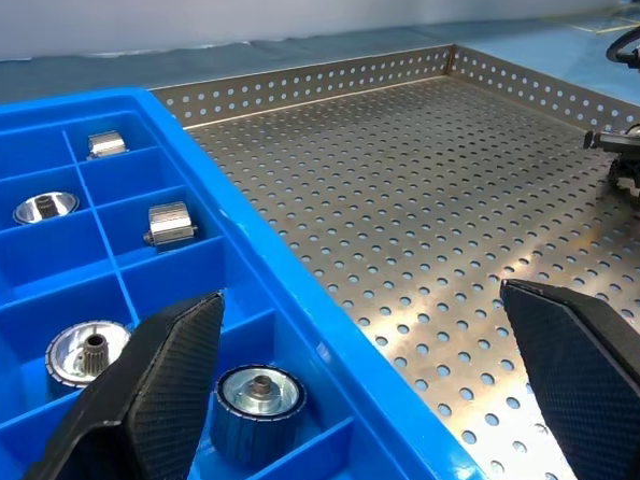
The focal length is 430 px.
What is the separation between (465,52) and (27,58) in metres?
0.565

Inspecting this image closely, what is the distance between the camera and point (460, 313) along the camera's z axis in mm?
260

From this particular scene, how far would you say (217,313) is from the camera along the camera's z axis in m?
0.101

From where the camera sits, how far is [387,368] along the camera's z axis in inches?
5.48

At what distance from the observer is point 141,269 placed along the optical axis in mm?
195

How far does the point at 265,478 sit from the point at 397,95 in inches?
19.76

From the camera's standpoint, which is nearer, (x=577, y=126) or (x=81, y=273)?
(x=81, y=273)

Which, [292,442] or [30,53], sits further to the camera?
[30,53]

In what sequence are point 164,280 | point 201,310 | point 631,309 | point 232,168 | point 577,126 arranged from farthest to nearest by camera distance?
1. point 577,126
2. point 232,168
3. point 631,309
4. point 164,280
5. point 201,310

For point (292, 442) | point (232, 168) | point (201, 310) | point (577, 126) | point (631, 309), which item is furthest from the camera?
point (577, 126)

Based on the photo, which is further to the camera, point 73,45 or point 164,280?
point 73,45

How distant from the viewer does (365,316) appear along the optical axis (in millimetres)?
253

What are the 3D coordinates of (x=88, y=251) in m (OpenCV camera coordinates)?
(-0.129, 0.006, 0.235)

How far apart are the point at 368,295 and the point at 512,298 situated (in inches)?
6.70

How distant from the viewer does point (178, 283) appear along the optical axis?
21.2cm

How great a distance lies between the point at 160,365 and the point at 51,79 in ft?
1.774

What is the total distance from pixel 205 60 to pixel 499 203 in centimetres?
42.5

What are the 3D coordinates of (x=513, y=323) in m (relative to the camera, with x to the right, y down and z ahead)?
(0.046, 0.020, 0.101)

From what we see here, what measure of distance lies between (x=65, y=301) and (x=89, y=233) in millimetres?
57

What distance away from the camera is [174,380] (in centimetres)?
7.3

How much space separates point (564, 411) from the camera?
0.079 m

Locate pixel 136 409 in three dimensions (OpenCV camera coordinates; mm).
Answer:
(-27, 25, 61)

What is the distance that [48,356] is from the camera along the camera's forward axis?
16.2 centimetres
